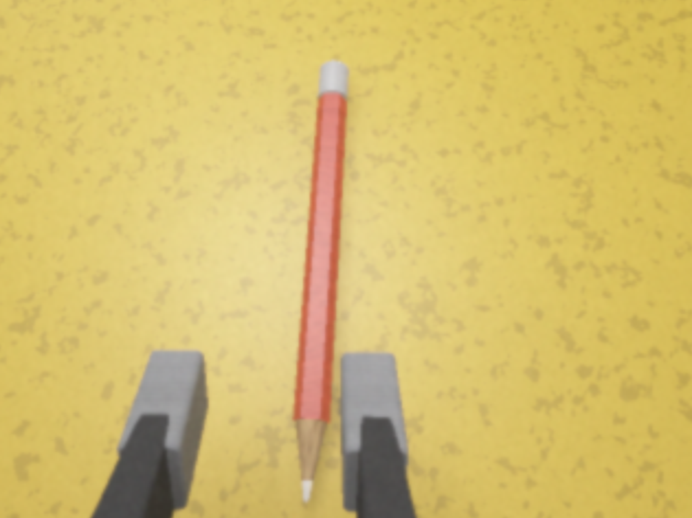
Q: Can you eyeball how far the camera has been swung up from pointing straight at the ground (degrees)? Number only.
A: 22
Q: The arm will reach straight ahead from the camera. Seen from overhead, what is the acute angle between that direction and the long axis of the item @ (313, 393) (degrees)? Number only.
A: 4
